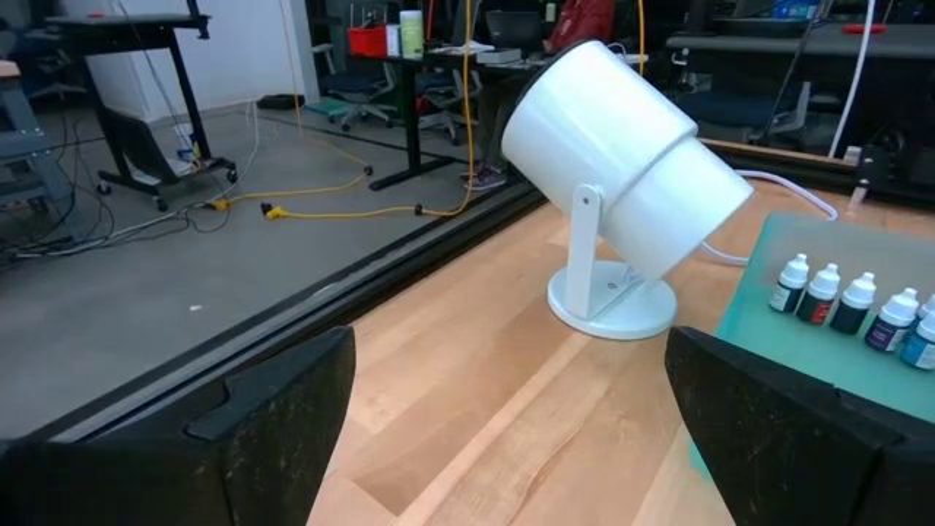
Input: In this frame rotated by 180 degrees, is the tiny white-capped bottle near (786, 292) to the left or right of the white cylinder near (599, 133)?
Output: Left.
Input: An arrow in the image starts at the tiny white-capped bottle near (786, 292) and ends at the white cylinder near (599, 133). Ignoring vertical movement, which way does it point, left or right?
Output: Left.
